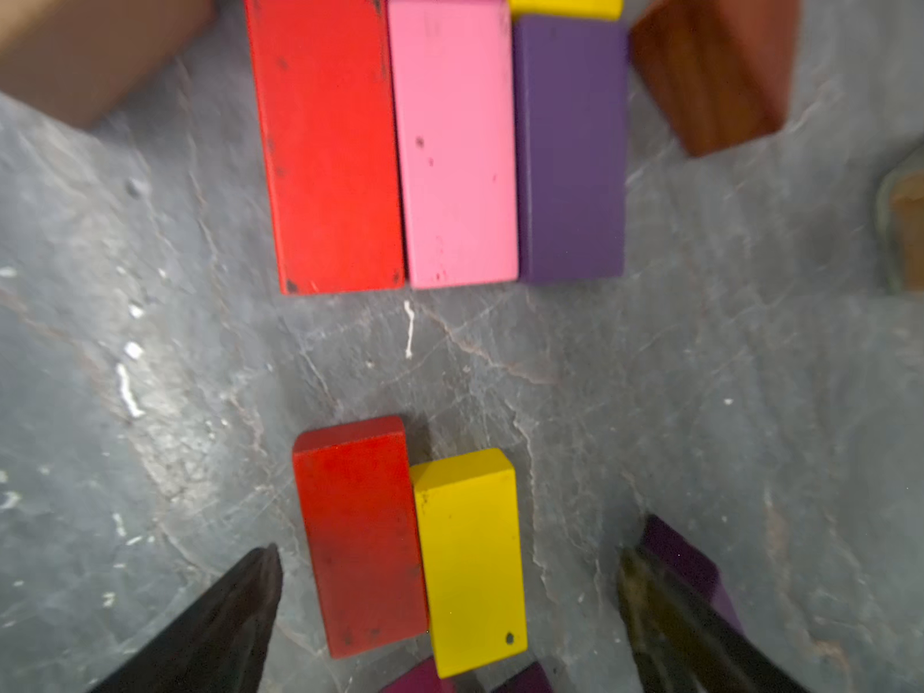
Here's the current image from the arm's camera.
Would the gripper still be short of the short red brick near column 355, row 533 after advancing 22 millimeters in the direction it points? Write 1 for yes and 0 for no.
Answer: 0
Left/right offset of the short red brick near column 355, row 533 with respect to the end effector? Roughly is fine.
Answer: 27 millimeters left
